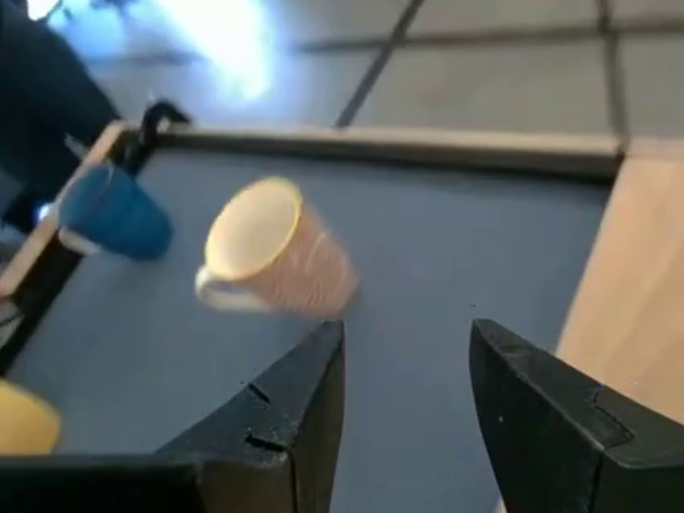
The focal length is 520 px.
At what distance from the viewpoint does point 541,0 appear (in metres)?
1.625

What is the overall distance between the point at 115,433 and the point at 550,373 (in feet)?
1.478

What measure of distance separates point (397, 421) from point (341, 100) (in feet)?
5.247

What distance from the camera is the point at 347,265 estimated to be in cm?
39.5

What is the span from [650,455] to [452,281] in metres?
0.319

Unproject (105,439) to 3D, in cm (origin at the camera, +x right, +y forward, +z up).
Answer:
(-19.7, 44.8, -15.3)

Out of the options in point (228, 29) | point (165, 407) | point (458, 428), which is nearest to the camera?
point (458, 428)

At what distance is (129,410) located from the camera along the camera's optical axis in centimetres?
45.2

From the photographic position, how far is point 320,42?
2041mm

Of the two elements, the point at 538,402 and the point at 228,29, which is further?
the point at 228,29

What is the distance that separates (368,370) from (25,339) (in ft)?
1.364

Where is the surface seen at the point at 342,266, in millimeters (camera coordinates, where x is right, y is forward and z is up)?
(1, 387, -8)

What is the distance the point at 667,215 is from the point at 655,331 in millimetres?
68

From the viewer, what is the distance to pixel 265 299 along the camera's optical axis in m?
0.354

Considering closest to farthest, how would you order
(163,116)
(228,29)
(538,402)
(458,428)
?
(538,402), (458,428), (163,116), (228,29)

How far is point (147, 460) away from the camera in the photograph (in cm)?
3.7

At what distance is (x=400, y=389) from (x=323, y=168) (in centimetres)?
22.9

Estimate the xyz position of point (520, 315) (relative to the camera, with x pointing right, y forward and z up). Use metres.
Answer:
(0.116, 0.334, -0.038)

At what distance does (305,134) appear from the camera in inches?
20.04

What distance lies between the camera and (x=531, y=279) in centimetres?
34.2

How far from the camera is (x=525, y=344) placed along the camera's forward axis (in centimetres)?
8.9

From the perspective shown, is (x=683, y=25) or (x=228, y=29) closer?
(x=683, y=25)
